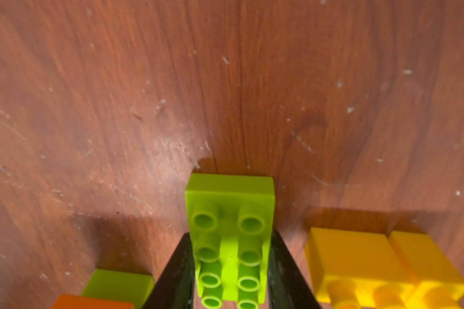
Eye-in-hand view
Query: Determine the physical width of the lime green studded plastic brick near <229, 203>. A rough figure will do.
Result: About 29 mm
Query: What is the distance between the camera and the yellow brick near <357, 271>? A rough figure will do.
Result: About 78 mm
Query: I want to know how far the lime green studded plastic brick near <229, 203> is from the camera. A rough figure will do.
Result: About 75 mm
